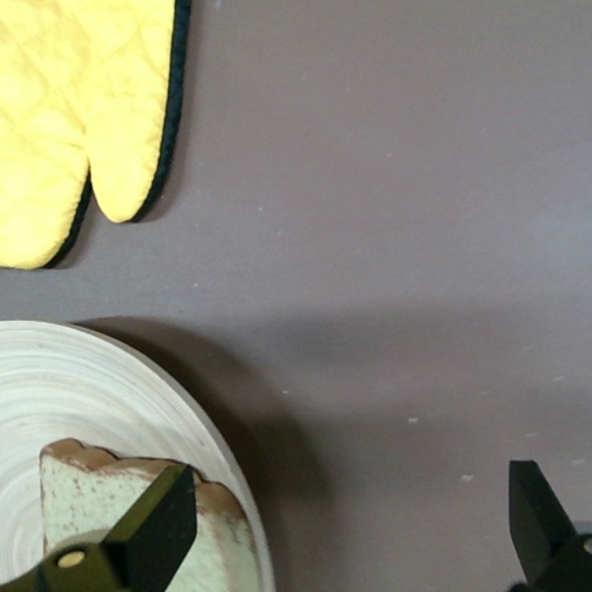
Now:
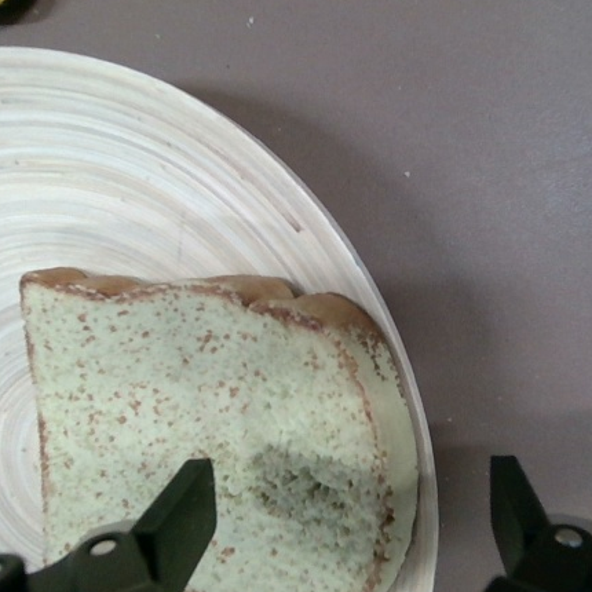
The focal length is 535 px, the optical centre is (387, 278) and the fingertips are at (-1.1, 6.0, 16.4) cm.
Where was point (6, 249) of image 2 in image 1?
[33, 423]
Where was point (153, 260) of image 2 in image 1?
[123, 440]
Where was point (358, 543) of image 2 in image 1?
out of view
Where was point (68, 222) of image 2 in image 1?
[72, 411]
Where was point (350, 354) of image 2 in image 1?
[219, 530]
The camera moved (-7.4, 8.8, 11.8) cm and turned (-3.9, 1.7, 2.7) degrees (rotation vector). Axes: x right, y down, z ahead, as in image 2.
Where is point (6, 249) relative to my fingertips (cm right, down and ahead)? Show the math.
Same point in image 1: (33, 423)
Lens distortion: small
Without the rotation = (33, 423) rotated by (3.9, -1.7, -2.7) degrees = (23, 404)
Parallax in y = 404 - 249 = 155 px
Pixels from centre = 404 - 278 = 126 px
Depth = (focal length * move down - pixels from centre * move ahead) / parallax = (535 * 8.8 - 126 * 11.8) / 155 = (4708 - 1486.8) / 155 = 3221.2 / 155 = 20.8 cm
Right of the camera: about -15.0 cm
Down from the camera: about -1.1 cm
From the fingertips = (right, down, depth) - fingertips = (-15.0, -1.1, 20.8) - (-1.1, 6.0, 16.4) = (-13.9, -7.1, 4.4) cm
Is that point where the fingertips would close? no
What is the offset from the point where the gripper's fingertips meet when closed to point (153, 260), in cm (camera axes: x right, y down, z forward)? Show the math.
Same point in image 1: (123, 440)
Lens distortion: small
Without the rotation = (123, 440) rotated by (3.9, -1.7, -2.7) degrees = (115, 416)
Parallax in y = 416 - 260 = 156 px
Pixels from centre = 416 - 278 = 138 px
Depth = (focal length * move down - pixels from centre * move ahead) / parallax = (535 * 8.8 - 138 * 11.8) / 156 = (4708 - 1628.4) / 156 = 3079.6 / 156 = 19.7 cm
Right of the camera = (x - centre x) * depth / focal length = (153 - 387) * 19.7 / 535 = -8.6 cm
Down from the camera = (y - centre y) * depth / focal length = (260 - 278) * 19.7 / 535 = -0.7 cm
From the fingertips = (right, down, depth) - fingertips = (-8.6, -0.7, 19.7) - (-1.1, 6.0, 16.4) = (-7.5, -6.7, 3.3) cm
Is that point where the fingertips would close? no
